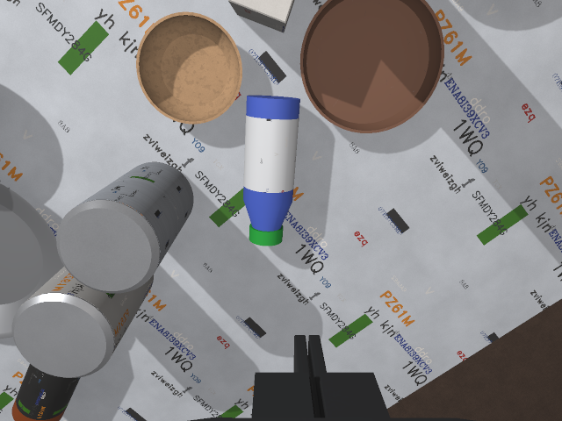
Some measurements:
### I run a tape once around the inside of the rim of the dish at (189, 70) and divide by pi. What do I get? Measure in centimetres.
7.8

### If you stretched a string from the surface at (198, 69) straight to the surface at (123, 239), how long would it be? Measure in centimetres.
16.1

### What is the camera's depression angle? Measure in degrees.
71

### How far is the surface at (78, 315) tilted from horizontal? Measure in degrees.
0

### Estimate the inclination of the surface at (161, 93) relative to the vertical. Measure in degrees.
36

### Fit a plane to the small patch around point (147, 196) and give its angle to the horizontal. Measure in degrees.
90

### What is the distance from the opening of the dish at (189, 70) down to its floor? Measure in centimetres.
2.2

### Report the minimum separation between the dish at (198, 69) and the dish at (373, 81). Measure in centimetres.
4.5

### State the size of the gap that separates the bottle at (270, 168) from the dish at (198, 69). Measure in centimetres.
0.7

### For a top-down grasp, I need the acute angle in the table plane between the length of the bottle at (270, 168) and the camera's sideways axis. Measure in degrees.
86

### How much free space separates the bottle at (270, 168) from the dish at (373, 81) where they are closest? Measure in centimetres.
0.6

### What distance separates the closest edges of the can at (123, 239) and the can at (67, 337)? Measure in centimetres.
2.0

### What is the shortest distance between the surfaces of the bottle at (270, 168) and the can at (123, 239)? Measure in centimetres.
4.7

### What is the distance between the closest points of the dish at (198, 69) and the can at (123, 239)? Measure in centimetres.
4.3

